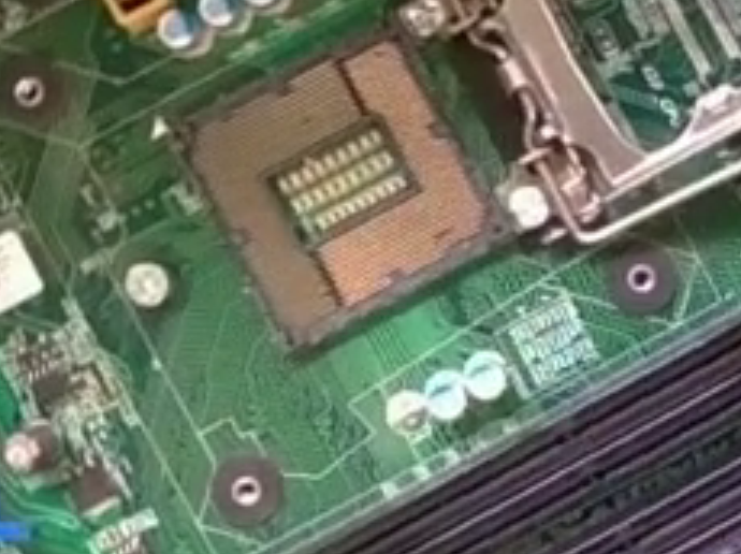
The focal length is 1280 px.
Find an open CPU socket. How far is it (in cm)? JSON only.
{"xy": [339, 175], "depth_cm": 21.3}
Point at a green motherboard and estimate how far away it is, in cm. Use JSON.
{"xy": [62, 301], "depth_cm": 21.2}
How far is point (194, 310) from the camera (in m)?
0.213
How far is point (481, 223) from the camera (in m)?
0.212
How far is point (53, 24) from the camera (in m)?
0.211
